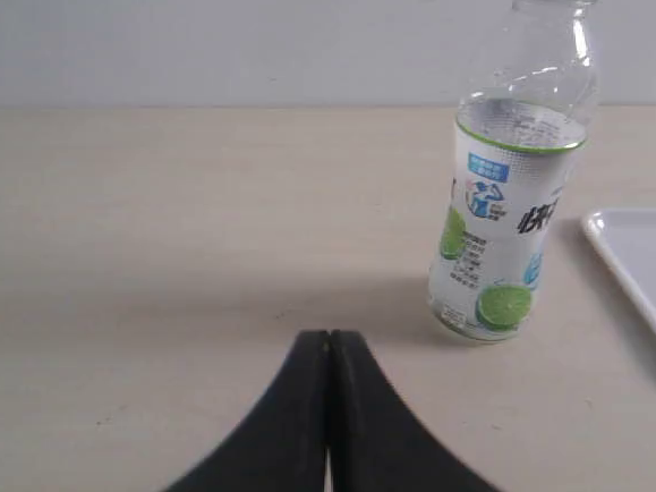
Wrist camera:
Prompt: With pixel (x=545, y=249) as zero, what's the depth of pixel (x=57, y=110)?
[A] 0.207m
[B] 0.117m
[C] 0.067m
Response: [A] 0.207m

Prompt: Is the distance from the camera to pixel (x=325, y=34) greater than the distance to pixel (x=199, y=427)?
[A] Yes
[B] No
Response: [A] Yes

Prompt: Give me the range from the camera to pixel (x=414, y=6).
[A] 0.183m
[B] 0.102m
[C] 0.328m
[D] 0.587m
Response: [D] 0.587m

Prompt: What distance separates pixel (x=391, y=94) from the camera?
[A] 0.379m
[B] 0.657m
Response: [B] 0.657m

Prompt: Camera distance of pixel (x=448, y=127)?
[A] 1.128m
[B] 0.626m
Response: [B] 0.626m

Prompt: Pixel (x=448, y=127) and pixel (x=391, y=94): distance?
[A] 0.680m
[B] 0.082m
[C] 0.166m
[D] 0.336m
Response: [B] 0.082m

